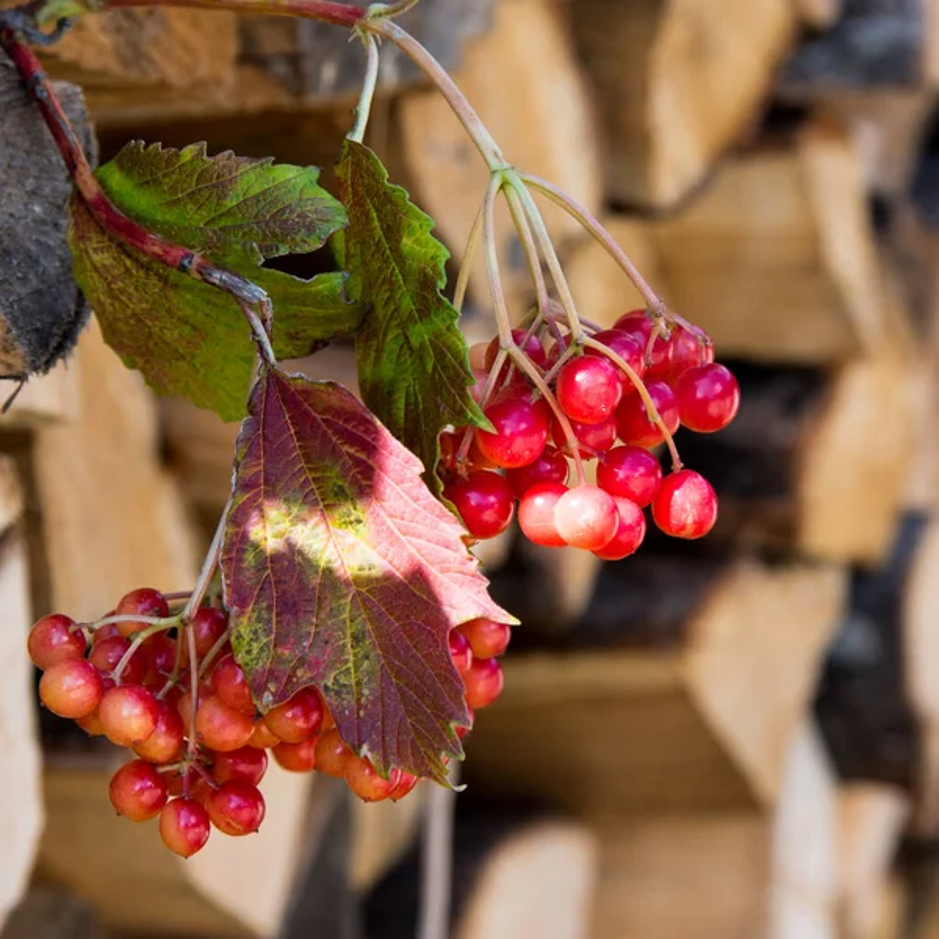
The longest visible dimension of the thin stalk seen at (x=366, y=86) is 1.4 cm.
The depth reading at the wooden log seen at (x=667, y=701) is 64.2 cm.
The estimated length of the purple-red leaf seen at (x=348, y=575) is 5.4 cm.
